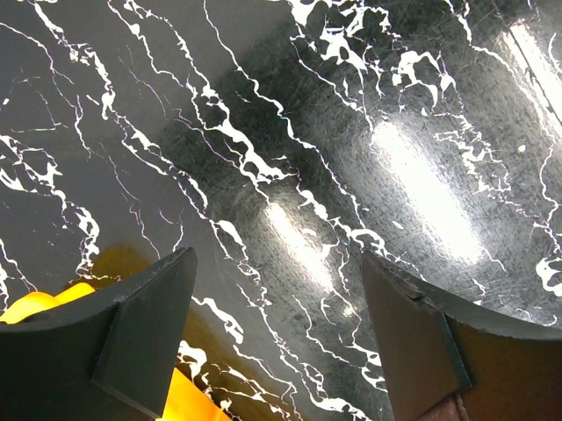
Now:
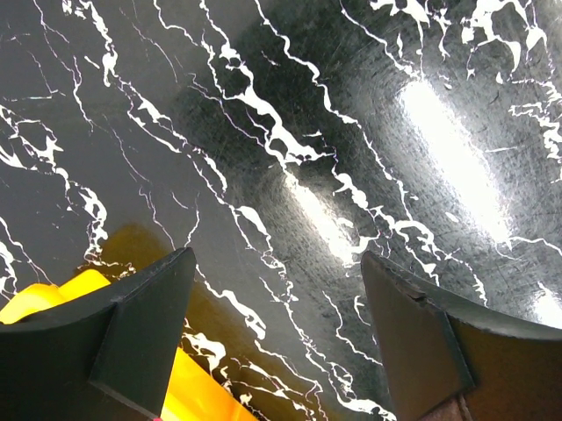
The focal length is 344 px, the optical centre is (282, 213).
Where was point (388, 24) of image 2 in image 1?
[335, 70]
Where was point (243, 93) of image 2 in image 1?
[221, 124]
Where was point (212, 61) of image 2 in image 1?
[195, 99]
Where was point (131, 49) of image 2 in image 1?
[127, 89]
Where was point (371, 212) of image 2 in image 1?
[331, 223]
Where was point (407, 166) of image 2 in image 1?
[358, 182]
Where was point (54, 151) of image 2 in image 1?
[54, 175]
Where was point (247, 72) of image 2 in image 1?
[224, 107]
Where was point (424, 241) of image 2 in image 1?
[377, 246]
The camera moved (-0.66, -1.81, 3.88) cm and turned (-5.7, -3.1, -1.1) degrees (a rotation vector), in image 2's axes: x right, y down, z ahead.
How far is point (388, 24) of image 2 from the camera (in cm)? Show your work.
Same point in image 1: (335, 70)
Lens distortion: small
With the camera's turn undone = (335, 70) rotated by (5.7, 3.1, 1.1) degrees = (361, 28)
Disparity in x = 361 - 388 = -27 px
Pixels from centre = 361 - 282 = 79 px
Depth = (focal length * move right - pixels from centre * move ahead) / disparity = (344 * (-0.66) - 79 * 3.88) / (-27) = (-227.04 - 306.52) / (-27) = -533.56 / (-27) = 19.8 cm
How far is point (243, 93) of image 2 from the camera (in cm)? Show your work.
Same point in image 1: (221, 124)
Lens distortion: small
With the camera's turn undone = (221, 124) rotated by (5.7, 3.1, 1.1) degrees = (241, 86)
Disparity in y = 86 - 93 = -7 px, too small to triangulate
Depth: about 21.6 cm
